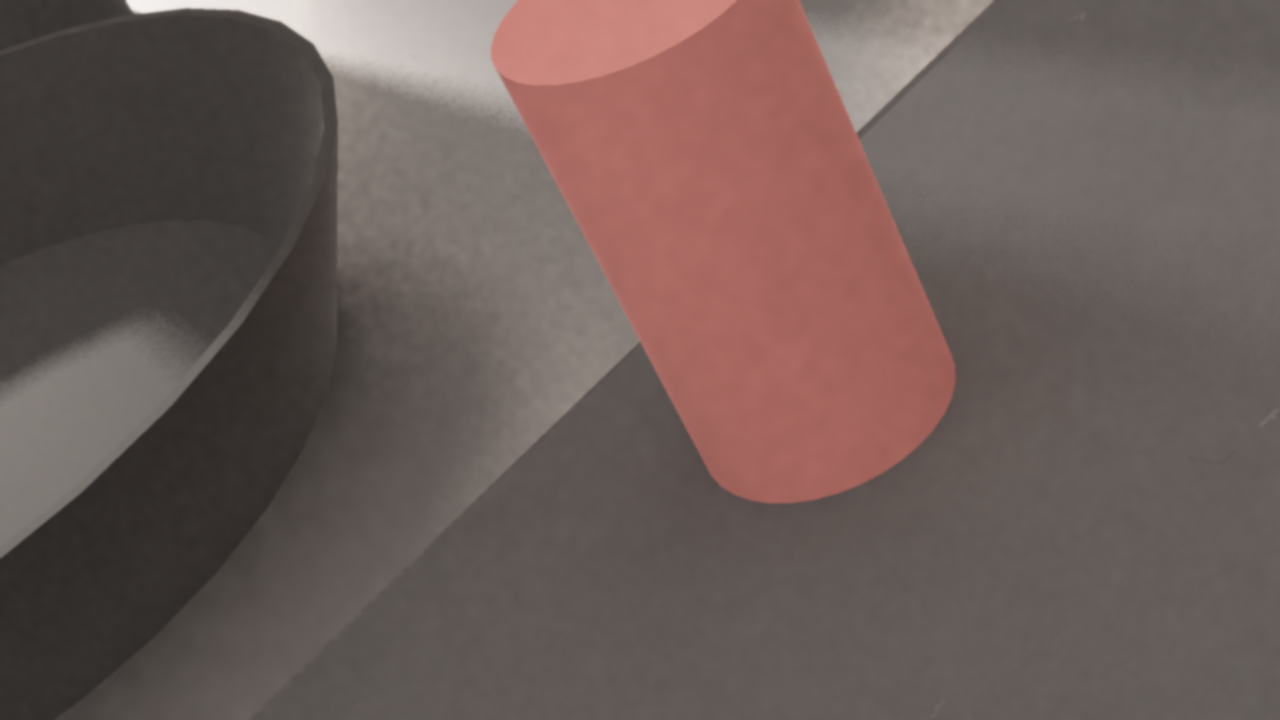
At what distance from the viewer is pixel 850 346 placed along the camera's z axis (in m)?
0.336

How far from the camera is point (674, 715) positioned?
0.325m

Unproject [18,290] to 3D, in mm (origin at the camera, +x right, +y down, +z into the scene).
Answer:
(-149, -17, 525)

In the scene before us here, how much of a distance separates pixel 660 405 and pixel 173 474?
0.085m

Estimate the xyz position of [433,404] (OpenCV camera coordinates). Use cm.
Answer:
(-3.9, 0.8, 41.8)

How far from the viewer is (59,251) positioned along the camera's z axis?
1.748 ft

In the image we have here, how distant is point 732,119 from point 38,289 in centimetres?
26.1

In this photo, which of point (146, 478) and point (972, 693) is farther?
point (146, 478)

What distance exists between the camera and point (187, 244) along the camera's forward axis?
50.7cm

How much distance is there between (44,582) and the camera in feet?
1.185

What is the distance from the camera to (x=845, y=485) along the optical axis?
13.73 inches

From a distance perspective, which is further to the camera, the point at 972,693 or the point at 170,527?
the point at 170,527

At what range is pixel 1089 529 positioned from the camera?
32.0 cm

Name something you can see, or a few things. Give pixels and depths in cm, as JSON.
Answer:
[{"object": "cylinder", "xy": [736, 231], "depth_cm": 32.1}]

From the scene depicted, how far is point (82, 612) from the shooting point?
374 millimetres

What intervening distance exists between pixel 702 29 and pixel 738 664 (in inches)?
3.73

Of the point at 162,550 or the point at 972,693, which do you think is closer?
the point at 972,693

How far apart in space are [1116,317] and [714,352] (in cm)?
6.9
